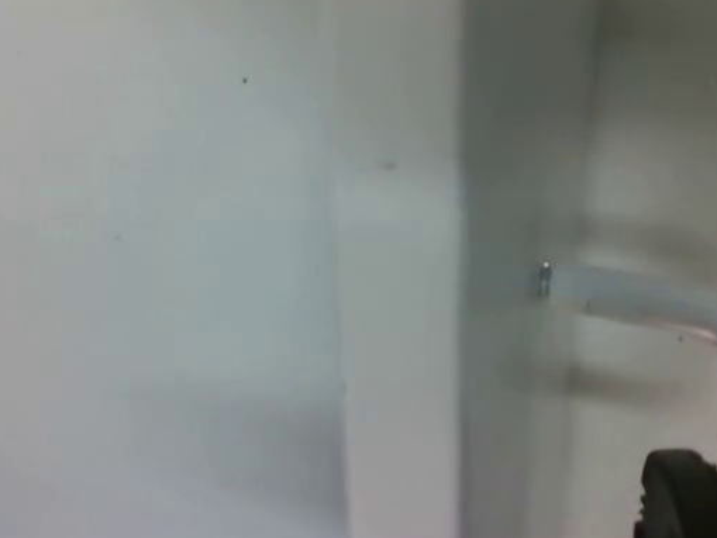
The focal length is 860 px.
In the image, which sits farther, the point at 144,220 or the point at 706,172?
the point at 144,220

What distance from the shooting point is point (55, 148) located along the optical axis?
0.197 metres

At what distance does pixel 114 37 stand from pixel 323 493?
4.28 inches

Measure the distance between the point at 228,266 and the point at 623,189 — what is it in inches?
3.38

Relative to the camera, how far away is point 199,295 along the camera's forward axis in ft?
0.636

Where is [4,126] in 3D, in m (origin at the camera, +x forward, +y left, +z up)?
(0.202, 0.081, 0.033)

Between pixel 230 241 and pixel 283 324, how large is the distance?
2.1cm

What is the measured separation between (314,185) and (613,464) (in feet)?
0.254

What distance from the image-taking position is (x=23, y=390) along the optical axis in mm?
236

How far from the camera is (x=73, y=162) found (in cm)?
19.6

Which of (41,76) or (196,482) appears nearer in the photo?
(41,76)

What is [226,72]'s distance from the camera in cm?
16.9

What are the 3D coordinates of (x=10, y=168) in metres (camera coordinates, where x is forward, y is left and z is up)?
(0.206, 0.081, 0.024)

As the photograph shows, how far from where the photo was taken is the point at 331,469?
19.4 centimetres

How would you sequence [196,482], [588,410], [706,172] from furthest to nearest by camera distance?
[196,482]
[588,410]
[706,172]

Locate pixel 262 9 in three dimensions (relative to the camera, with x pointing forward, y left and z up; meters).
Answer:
(0.160, 0.017, 0.048)

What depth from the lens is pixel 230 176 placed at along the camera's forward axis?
17.7 cm

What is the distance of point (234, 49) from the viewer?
16.6 cm

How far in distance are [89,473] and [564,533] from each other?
5.22 inches

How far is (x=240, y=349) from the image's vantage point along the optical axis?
0.194 meters

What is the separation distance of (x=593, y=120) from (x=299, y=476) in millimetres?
108

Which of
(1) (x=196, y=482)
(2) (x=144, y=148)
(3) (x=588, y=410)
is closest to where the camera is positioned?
(3) (x=588, y=410)

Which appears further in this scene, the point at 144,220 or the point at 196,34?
the point at 144,220
